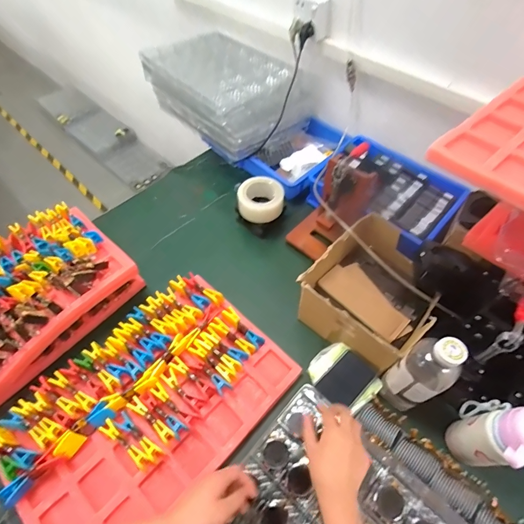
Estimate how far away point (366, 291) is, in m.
0.651
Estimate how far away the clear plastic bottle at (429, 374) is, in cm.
57.9
